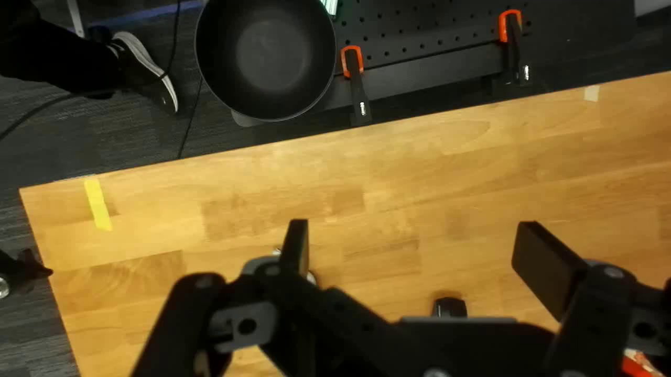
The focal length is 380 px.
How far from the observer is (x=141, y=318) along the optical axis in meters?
0.675

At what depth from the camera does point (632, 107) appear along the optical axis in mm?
640

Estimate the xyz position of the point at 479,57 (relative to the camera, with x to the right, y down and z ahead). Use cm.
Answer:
(24.7, -23.0, 66.5)

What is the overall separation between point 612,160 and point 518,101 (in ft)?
0.643

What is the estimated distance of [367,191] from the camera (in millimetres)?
652

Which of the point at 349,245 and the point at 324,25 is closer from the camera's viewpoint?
the point at 324,25

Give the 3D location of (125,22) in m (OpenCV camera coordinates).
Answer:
(-0.770, -0.614, 1.404)

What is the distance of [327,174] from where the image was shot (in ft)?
2.115

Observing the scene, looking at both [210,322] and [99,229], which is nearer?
[210,322]

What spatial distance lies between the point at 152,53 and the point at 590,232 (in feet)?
4.832

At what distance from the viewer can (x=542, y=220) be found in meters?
0.669

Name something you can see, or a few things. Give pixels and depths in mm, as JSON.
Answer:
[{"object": "black pan", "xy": [272, 53], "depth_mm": 652}, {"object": "black mouse", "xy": [450, 307], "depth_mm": 672}]

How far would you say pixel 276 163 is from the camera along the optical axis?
63.9 cm

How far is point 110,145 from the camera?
4.832 ft

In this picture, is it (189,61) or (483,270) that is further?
(189,61)

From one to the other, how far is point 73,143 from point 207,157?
1159 millimetres

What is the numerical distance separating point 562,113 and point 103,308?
85.0cm

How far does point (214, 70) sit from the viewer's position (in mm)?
627
